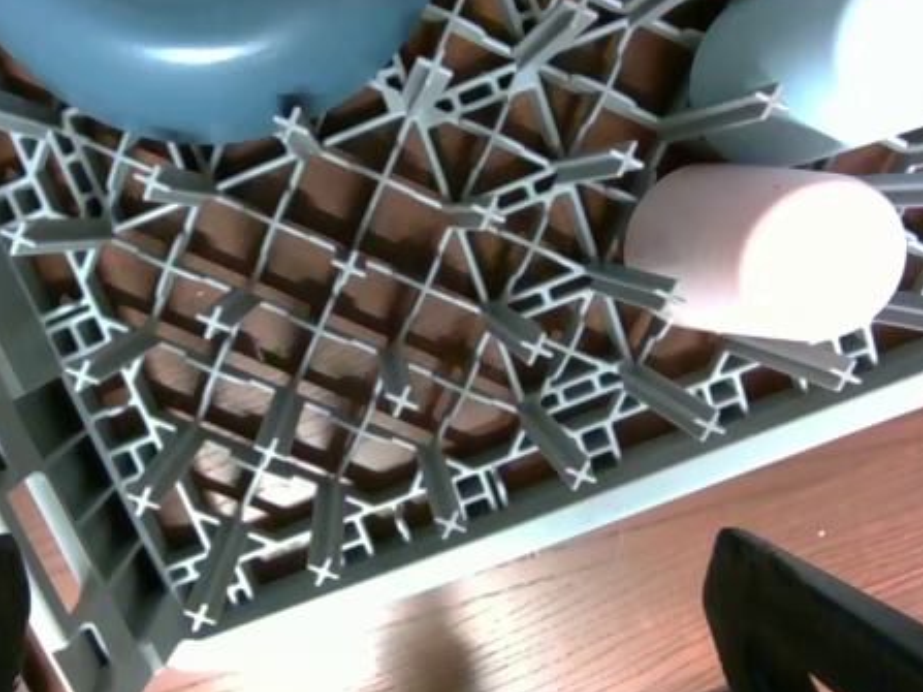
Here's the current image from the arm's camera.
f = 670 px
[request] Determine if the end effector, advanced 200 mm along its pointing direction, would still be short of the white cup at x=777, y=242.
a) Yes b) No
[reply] b) No
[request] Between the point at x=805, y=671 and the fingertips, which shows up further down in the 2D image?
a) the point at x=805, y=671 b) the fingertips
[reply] a) the point at x=805, y=671
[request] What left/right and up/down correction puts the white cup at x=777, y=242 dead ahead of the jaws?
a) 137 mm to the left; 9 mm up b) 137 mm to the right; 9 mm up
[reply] b) 137 mm to the right; 9 mm up
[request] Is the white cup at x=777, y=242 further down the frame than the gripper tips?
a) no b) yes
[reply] a) no
